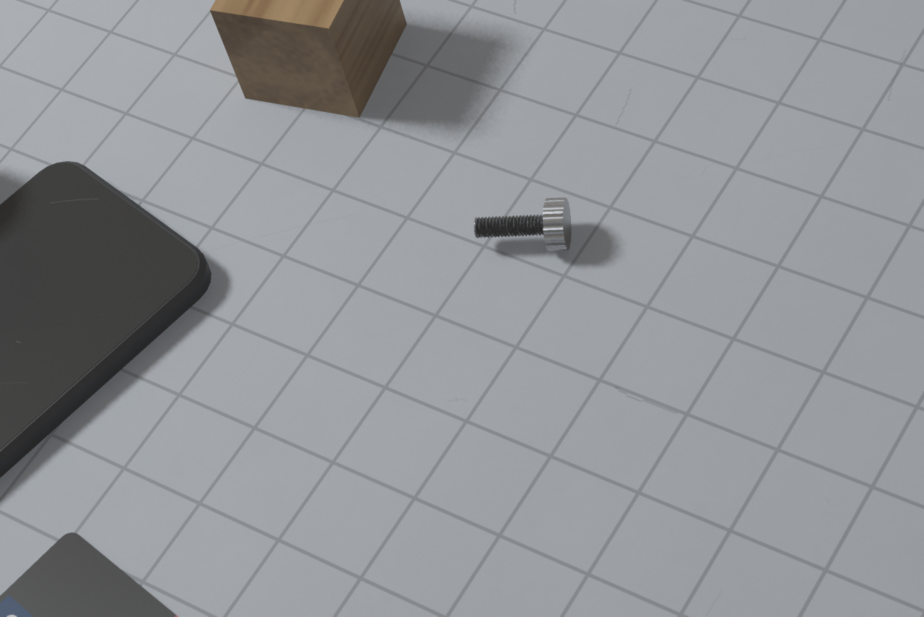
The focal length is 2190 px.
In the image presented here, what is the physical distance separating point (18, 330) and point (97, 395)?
31 millimetres

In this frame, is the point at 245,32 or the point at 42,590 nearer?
the point at 42,590

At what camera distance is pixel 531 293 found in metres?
0.591

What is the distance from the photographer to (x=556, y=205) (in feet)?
1.932

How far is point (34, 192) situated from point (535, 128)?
14.7 cm

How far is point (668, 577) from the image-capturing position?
53.2 centimetres

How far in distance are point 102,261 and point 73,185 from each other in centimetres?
3.2

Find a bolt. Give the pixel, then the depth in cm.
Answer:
[530,225], 59.3 cm

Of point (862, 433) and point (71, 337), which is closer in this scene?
point (862, 433)

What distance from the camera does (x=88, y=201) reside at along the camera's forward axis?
0.631 metres

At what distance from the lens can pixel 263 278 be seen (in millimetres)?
612

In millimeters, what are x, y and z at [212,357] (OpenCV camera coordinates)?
(-68, 13, 599)

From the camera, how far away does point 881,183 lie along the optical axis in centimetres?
59.1

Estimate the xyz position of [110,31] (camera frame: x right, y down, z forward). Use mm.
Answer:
(-110, -87, 683)

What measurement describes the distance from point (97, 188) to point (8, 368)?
6.4 cm

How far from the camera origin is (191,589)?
55.6 cm

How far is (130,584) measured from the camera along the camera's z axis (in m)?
0.559

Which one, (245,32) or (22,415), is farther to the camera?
(245,32)
